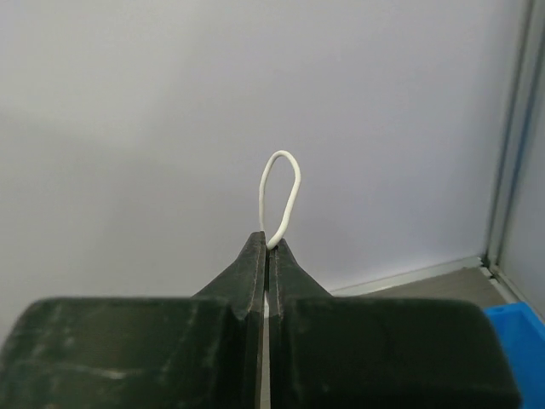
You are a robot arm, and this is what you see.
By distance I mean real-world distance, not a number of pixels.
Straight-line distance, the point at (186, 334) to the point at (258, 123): 464 mm.
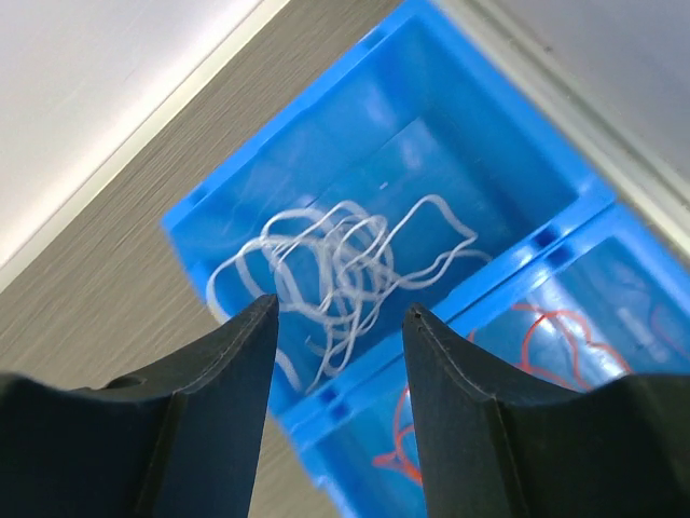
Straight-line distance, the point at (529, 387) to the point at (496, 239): 255 mm.
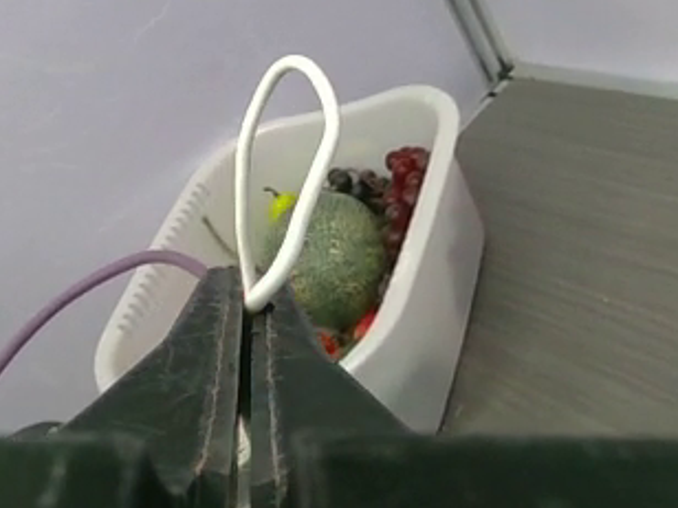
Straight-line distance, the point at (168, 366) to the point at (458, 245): 628 mm.
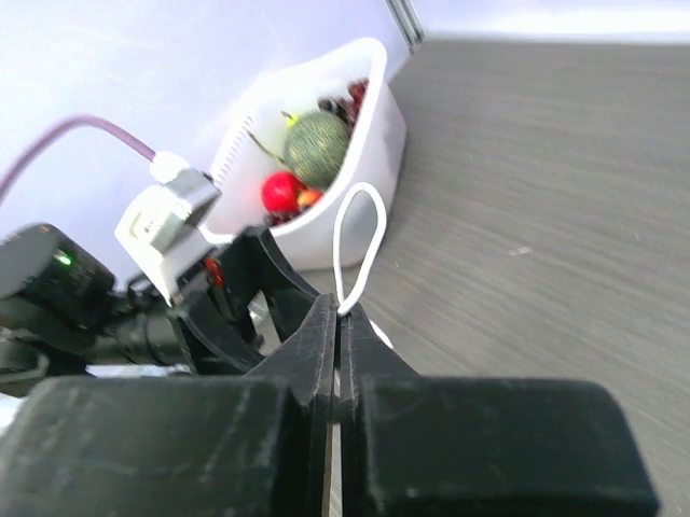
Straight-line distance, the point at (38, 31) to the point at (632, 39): 773 mm.
